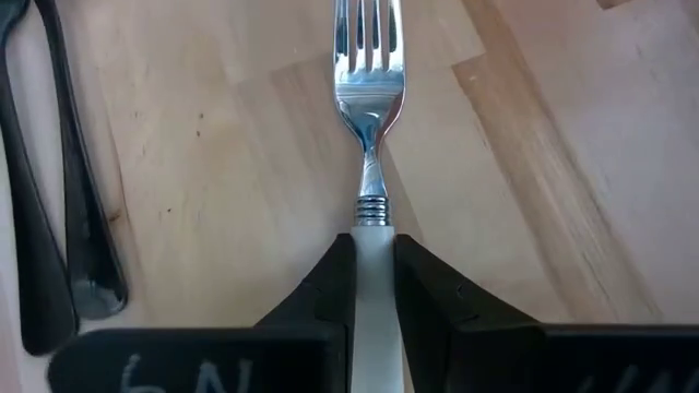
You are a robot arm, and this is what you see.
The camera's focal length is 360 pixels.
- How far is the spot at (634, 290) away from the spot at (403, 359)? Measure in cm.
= 7.2
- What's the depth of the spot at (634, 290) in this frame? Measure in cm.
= 10.5
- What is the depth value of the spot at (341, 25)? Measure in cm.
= 11.8
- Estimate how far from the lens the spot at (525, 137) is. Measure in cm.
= 11.2
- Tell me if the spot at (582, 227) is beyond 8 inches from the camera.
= No
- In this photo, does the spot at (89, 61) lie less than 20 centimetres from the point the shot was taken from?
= Yes
